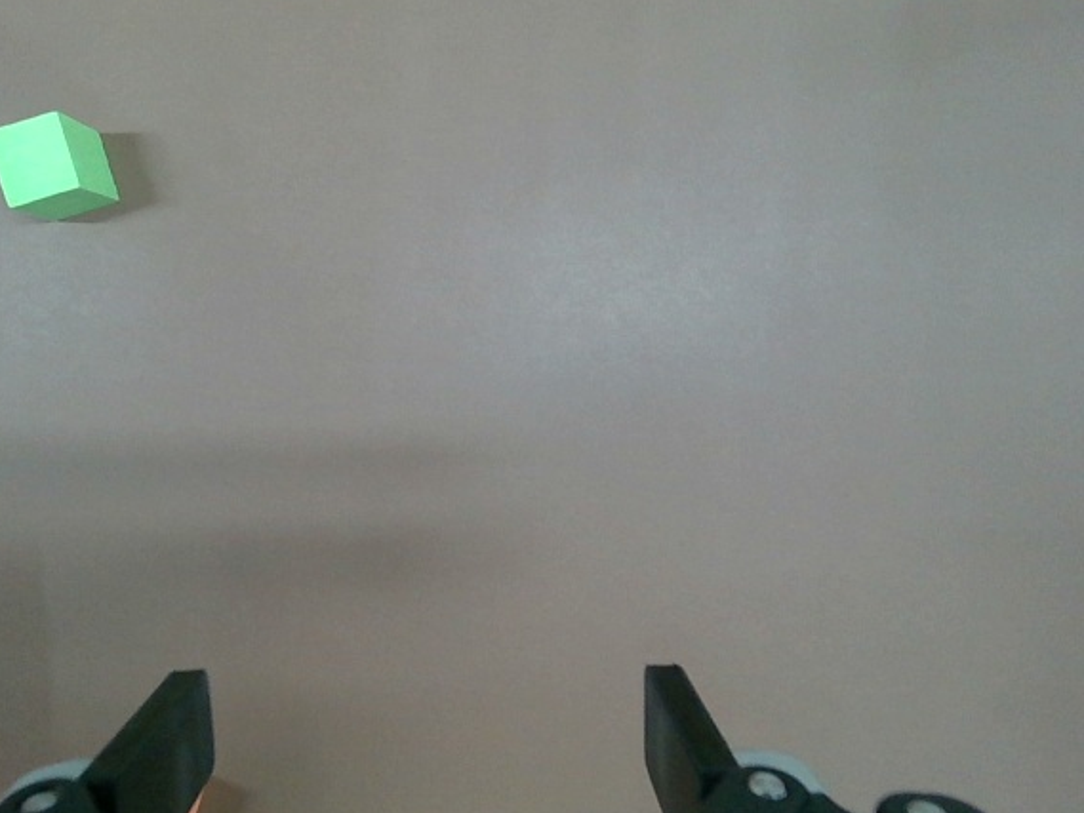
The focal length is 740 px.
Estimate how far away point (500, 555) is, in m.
0.638
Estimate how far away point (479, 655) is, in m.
0.646
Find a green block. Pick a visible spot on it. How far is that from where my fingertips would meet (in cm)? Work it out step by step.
Where the fingertips would meet: at (430, 676), depth ~ 16.4 cm
Green block: at (52, 168), depth ~ 56.3 cm
Forward = object depth - fingertip depth = 56.3 - 16.4 = 39.9 cm
Right of the fingertips ~ -31.8 cm
Down from the fingertips ~ -24.5 cm
Distance = sqrt(forward**2 + right**2 + down**2) = sqrt(39.9**2 + (-31.8)**2 + (-24.5)**2) = 56.6 cm
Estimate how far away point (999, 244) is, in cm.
60.2
